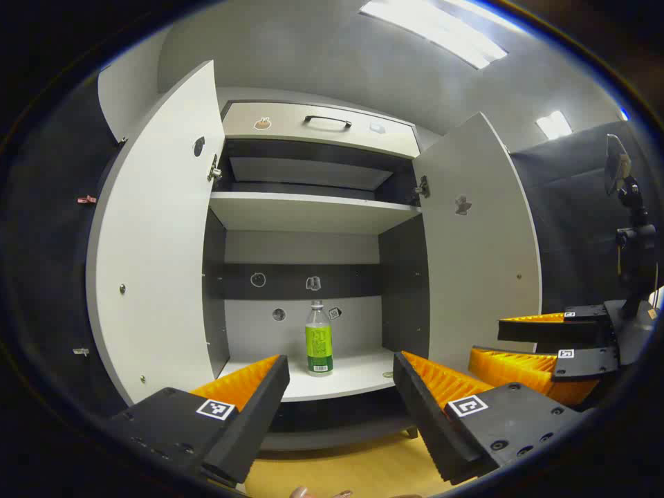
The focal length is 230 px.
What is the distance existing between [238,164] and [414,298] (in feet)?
2.071

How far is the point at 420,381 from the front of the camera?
9.6 centimetres

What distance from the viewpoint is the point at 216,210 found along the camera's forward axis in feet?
1.518

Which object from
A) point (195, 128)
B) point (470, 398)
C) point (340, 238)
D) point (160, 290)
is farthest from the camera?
point (340, 238)

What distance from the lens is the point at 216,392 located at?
85 mm

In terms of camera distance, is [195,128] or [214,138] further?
[214,138]

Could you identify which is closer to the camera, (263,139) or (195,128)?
(195,128)

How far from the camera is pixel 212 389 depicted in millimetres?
87

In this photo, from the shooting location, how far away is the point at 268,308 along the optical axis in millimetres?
604

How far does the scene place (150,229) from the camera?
0.602 feet

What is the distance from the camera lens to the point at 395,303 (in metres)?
0.618

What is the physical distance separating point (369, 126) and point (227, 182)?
1.384 feet

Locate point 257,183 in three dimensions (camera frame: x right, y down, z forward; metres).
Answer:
(-0.245, -0.244, 0.671)

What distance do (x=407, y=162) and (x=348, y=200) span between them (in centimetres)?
23.7

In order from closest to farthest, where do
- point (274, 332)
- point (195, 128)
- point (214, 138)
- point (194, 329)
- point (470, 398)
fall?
1. point (470, 398)
2. point (195, 128)
3. point (194, 329)
4. point (214, 138)
5. point (274, 332)

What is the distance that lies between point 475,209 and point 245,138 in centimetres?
52.0

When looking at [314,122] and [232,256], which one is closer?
[314,122]

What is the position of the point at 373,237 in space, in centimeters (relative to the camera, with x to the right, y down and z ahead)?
(13.8, -4.4, 73.4)

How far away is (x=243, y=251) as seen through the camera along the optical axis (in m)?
0.617

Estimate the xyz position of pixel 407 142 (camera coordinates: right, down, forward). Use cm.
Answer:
(20.6, -33.7, 52.6)

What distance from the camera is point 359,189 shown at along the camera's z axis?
745 millimetres

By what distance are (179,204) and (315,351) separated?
0.436 m

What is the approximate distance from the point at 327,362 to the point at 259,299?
0.918ft
